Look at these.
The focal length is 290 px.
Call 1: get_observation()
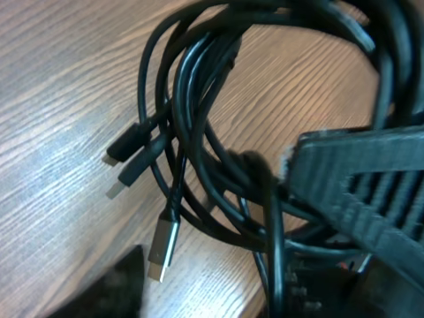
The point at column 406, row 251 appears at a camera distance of 7.5 centimeters.
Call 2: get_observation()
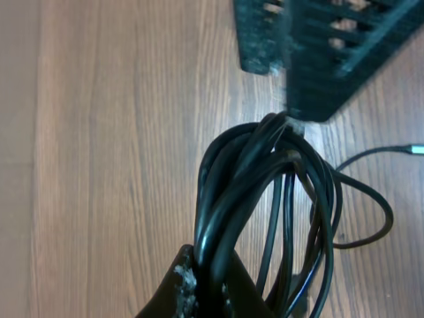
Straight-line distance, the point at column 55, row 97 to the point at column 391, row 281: 61.5 centimeters.
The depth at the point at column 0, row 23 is 52.9 centimeters.
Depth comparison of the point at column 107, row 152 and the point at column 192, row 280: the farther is the point at column 107, row 152.
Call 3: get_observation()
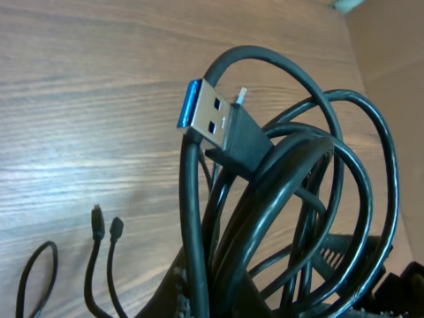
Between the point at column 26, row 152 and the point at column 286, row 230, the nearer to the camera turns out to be the point at column 26, row 152.
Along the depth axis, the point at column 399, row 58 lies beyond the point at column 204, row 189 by 27.1 centimeters.
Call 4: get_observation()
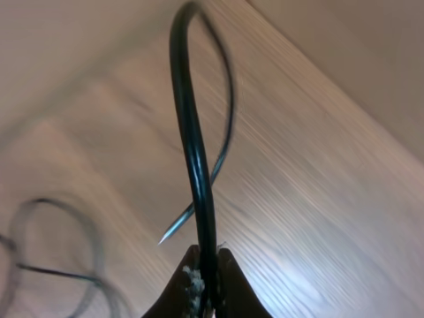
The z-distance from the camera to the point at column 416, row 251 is 41.0 centimeters.
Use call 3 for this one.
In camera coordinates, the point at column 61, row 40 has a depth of 40.1 centimeters.
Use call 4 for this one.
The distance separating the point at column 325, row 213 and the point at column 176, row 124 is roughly 26.7 centimeters.
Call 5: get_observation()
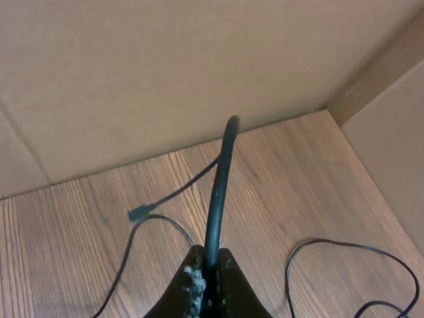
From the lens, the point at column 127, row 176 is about 50.8 centimeters away.
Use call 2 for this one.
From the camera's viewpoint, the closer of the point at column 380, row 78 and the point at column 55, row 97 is the point at column 380, row 78.
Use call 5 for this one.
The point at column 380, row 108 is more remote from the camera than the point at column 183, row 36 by 25.9 centimeters.
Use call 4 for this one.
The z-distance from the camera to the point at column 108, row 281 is 39.6 centimeters.
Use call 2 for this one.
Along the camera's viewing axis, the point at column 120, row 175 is 47.8 centimeters out.
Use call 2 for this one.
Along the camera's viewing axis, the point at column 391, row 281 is 30.7 centimeters out.
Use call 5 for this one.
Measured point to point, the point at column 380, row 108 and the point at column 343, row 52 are 15.6 centimeters apart.
